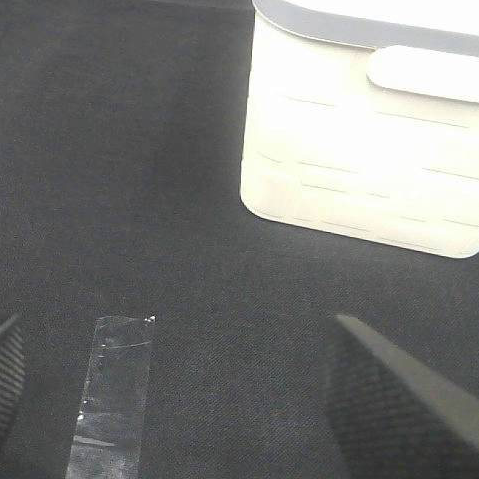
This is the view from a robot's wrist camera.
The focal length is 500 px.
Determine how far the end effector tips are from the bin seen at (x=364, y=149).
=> 11 inches.
